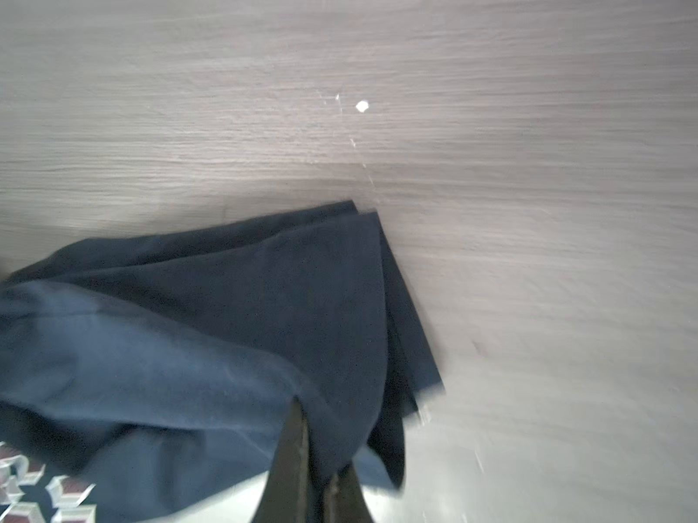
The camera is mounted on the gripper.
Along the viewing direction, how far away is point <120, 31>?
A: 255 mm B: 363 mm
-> A
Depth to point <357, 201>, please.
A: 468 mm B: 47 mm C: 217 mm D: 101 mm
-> C
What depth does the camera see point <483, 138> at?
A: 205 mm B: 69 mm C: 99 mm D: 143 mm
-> A
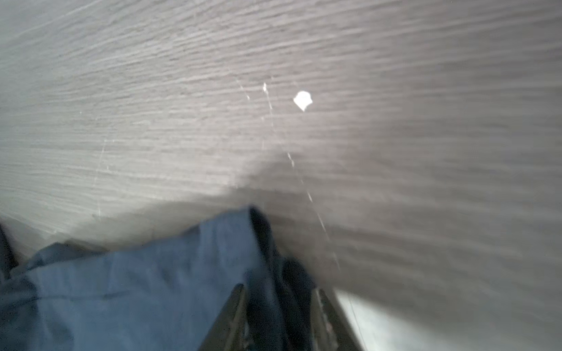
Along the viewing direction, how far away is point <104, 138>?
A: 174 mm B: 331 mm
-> A
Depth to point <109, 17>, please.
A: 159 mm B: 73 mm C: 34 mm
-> A
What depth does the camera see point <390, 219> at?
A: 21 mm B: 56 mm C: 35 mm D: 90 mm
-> D
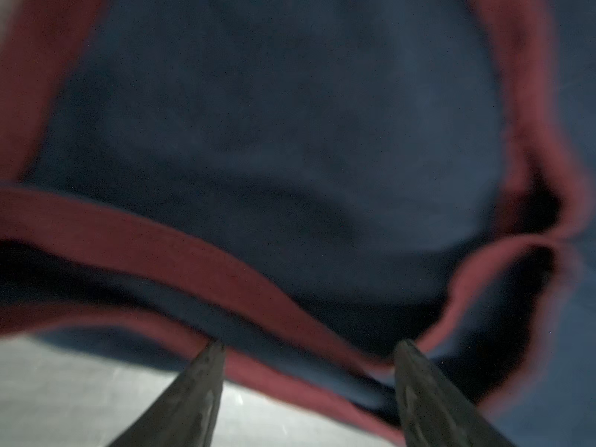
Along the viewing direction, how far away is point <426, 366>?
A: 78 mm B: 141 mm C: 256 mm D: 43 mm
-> A
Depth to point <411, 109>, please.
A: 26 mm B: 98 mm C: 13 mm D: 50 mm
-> B
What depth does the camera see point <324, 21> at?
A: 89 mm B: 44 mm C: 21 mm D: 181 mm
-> A
